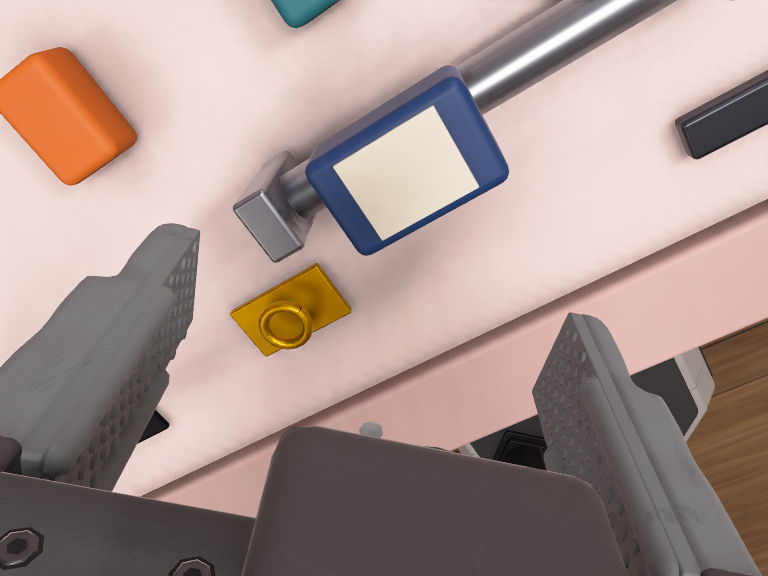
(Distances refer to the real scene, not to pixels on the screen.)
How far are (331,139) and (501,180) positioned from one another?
0.072 m

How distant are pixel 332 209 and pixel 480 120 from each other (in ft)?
0.217

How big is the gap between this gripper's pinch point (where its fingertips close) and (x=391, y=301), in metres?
0.229

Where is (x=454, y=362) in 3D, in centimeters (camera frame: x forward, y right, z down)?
(39.2, 4.6, 4.9)

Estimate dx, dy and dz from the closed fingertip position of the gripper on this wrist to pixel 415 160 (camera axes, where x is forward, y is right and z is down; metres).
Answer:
(0.068, 0.013, -0.055)

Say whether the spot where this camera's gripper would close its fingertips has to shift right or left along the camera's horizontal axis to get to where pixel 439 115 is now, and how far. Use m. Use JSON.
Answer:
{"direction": "right", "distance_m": 0.022}

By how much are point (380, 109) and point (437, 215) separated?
48 millimetres

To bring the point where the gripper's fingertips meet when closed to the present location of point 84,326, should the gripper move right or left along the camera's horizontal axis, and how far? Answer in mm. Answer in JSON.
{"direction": "left", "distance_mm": 51}

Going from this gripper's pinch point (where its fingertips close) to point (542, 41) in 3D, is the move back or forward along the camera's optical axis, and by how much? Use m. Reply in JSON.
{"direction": "forward", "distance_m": 0.103}

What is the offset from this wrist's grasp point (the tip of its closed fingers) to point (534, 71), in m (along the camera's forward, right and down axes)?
(0.110, 0.069, -0.104)

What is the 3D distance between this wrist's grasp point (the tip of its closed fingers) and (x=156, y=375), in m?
0.056

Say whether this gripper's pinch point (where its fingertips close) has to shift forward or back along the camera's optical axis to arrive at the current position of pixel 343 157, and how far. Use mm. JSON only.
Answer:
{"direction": "forward", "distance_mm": 70}

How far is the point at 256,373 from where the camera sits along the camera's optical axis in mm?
419

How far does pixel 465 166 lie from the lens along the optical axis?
8.90 inches

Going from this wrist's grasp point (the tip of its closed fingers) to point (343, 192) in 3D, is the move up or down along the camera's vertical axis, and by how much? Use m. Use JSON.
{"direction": "up", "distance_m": 0.045}

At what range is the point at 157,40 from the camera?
31.6 cm

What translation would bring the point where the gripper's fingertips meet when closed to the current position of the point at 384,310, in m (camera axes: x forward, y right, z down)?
(0.232, 0.002, 0.007)

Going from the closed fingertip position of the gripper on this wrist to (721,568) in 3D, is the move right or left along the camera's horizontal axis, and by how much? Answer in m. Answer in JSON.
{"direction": "right", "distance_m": 0.054}

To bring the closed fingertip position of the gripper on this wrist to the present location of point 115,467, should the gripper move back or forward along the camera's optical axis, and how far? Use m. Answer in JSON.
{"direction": "back", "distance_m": 0.047}

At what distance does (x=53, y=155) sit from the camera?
312mm
